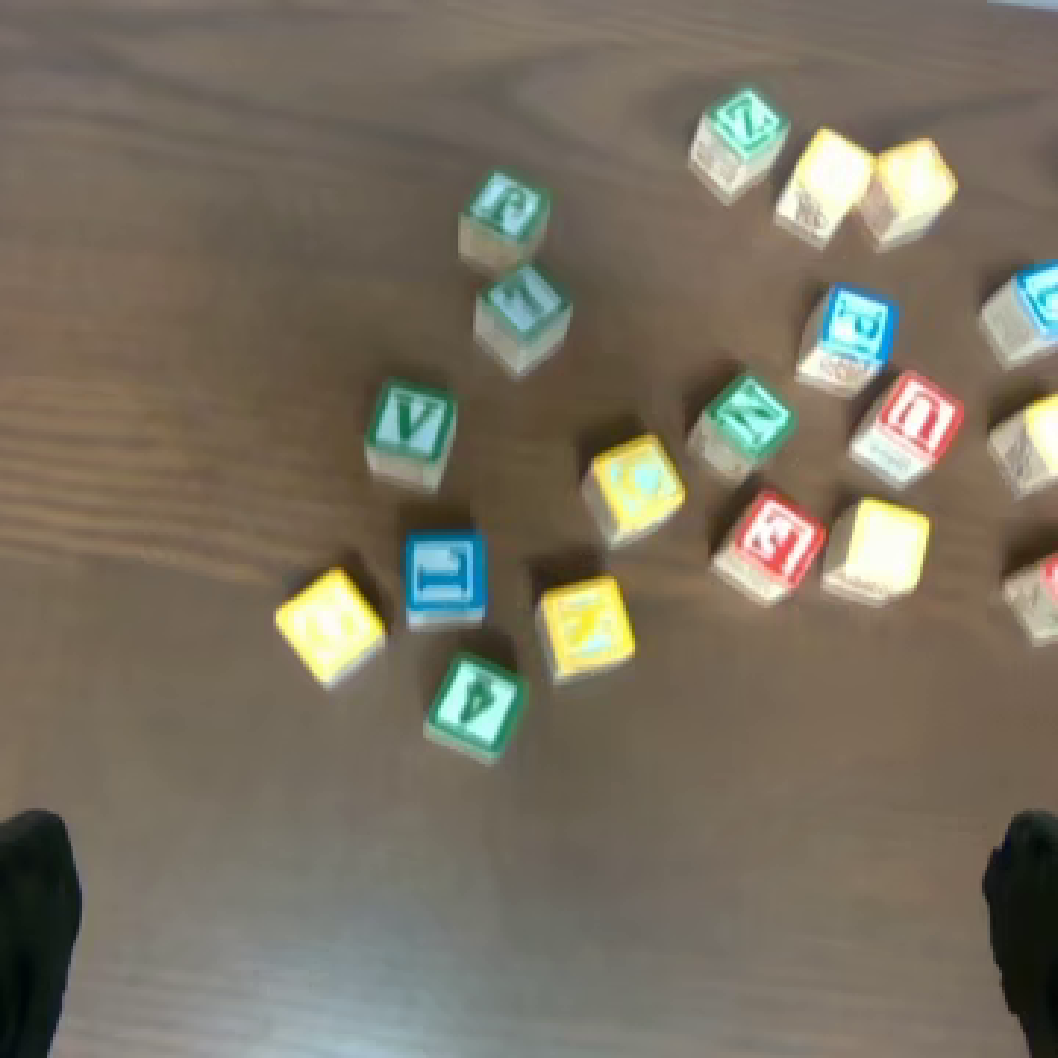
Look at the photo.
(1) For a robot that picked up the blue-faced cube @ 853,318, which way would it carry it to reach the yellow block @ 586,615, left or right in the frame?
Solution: left
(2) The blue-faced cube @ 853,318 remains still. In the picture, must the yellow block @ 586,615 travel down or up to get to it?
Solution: up
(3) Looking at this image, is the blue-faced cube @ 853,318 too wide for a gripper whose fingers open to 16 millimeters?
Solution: yep
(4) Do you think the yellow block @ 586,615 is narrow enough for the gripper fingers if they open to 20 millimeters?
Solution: nope
